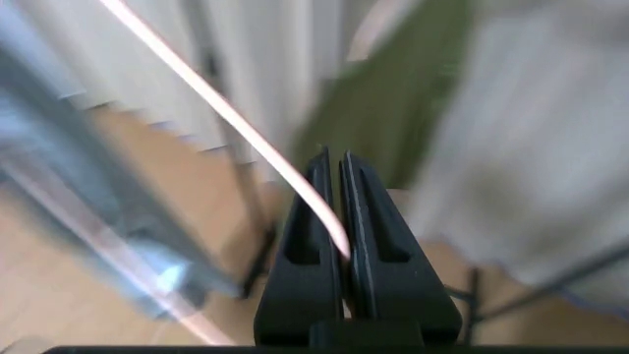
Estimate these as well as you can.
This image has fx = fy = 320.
> Camera distance of the point at (217, 153) (inches)? No need to be exact.
53 inches
> Is the point at (487, 151) further back in the scene than the point at (55, 328)? True or false?
false
> The point at (277, 62): less than 40 inches from camera? True or false?
true
> Where along the depth axis is the point at (256, 111), counting from the camera (inches)? No need to be exact.
38 inches
